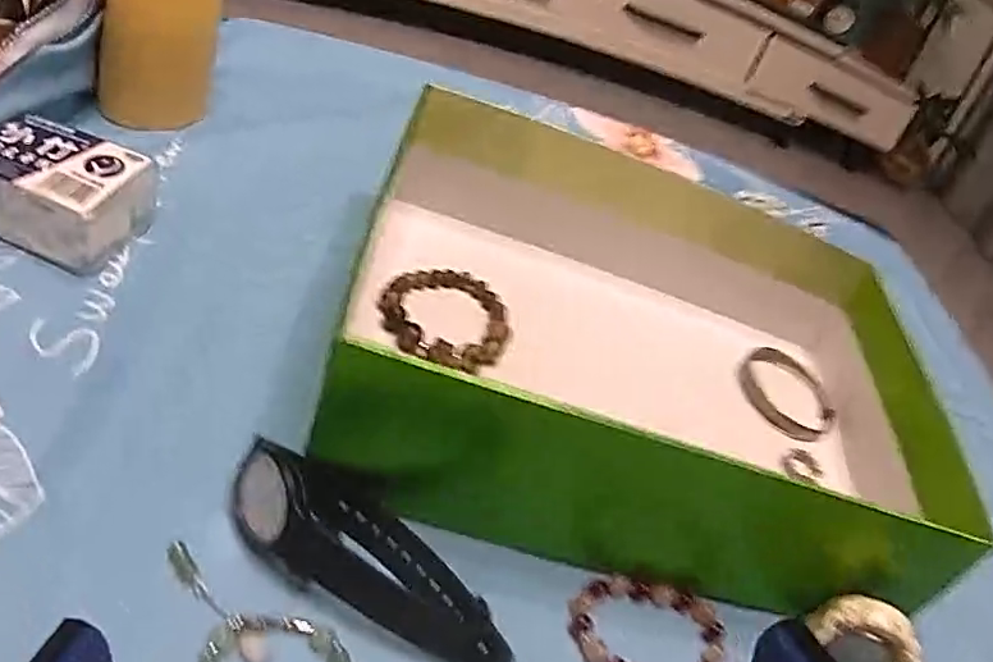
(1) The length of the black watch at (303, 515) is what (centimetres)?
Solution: 9.6 centimetres.
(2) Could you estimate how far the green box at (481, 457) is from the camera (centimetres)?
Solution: 25.2 centimetres.
